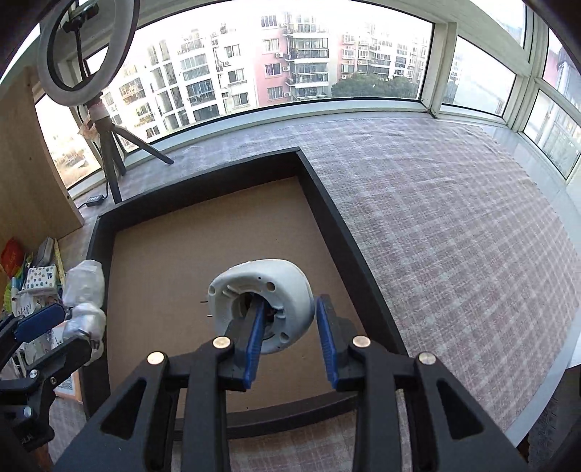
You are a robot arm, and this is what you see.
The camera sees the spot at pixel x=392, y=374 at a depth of 60 mm.
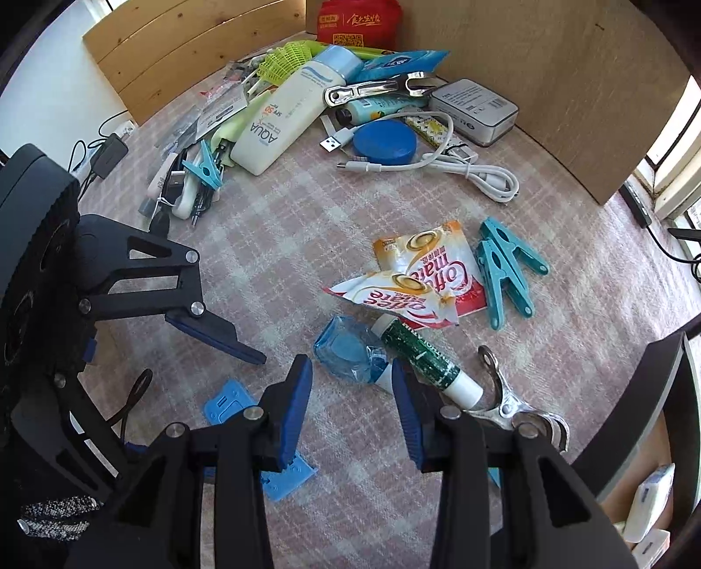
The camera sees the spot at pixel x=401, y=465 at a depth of 126 mm.
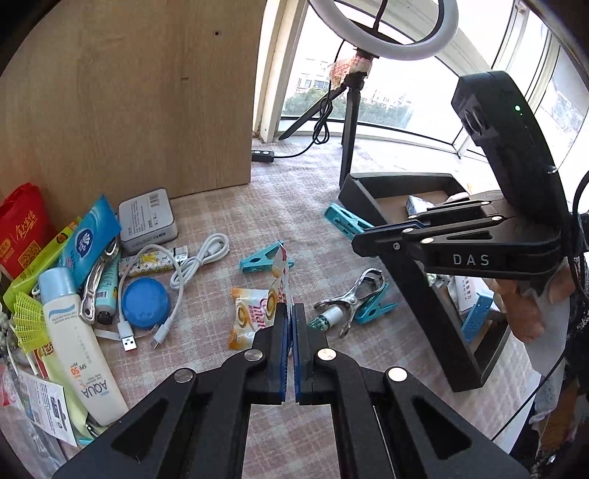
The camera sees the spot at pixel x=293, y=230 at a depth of 271 mm.
